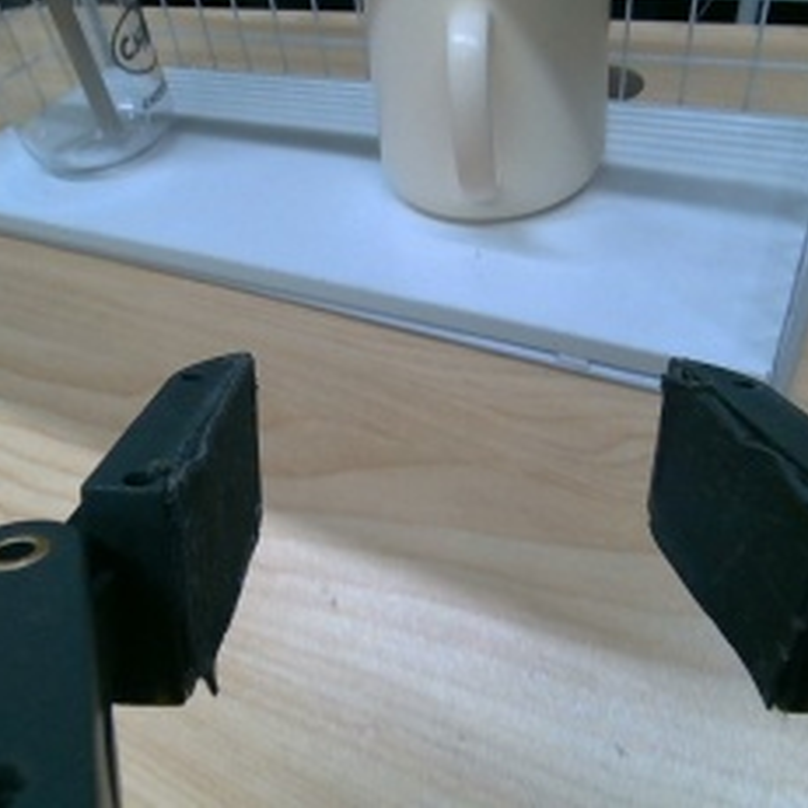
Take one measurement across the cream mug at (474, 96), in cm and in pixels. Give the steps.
Physical span ~ 7.6 cm
Endpoints: (379, 96), (606, 96)
Apparent span = 606 - 379 = 227 px
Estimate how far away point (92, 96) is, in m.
0.321
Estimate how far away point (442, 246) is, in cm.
26.8
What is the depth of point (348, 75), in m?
0.419
